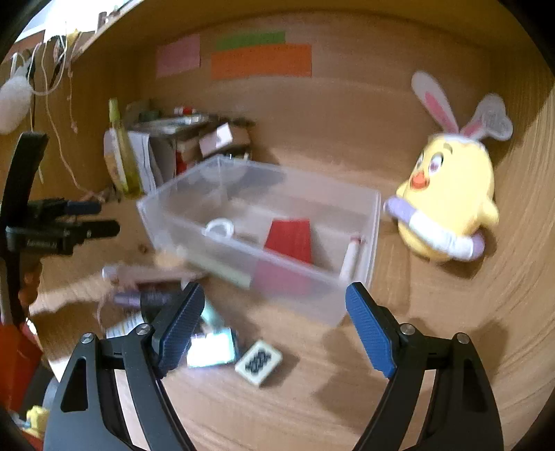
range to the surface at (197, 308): 10.0 cm
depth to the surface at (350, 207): 27.8 cm
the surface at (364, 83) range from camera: 26.5 cm
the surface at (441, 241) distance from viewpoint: 17.8 cm
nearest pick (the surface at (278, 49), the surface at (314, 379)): the surface at (314, 379)
